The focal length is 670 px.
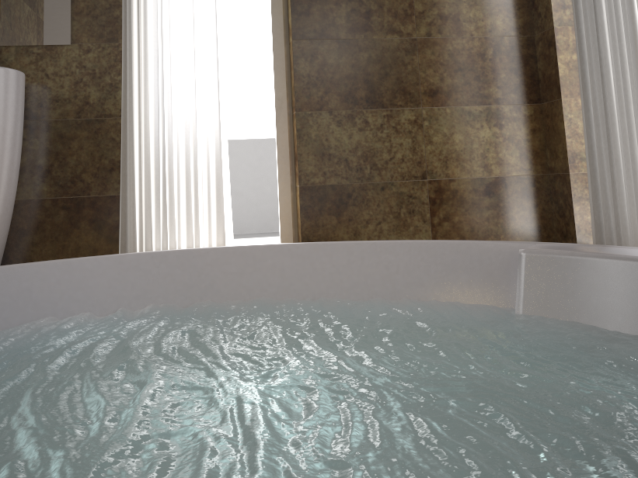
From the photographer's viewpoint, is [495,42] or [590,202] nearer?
[590,202]

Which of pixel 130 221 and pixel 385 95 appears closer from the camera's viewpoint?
pixel 130 221

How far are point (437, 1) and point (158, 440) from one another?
115 inches

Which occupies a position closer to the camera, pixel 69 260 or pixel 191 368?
pixel 191 368

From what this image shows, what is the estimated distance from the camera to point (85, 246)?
310 centimetres

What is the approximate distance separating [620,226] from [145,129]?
2072 mm

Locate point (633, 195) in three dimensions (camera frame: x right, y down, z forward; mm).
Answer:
(1232, -174, 2691)

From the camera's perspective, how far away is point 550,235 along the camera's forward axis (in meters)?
3.45

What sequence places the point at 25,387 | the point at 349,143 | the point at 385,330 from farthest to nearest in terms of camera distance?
the point at 349,143 > the point at 385,330 > the point at 25,387

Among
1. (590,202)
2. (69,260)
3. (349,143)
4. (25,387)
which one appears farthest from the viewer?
(349,143)

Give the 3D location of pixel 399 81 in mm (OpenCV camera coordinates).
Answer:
(405, -770, 3275)

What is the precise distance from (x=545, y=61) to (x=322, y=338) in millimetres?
2506

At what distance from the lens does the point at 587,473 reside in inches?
29.0

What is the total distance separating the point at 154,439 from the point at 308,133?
8.10 ft

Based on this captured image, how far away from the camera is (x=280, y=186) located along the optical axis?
3.32 meters

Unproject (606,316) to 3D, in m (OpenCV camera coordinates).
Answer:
(0.54, 0.14, 1.34)

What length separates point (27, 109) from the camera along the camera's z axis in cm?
301

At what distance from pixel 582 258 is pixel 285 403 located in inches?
28.7

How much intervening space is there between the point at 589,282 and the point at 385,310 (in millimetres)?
440

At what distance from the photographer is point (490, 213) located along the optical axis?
3.39m

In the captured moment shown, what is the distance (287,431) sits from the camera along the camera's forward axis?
867 millimetres

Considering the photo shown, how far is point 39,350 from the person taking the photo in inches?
52.1

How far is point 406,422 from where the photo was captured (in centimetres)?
89
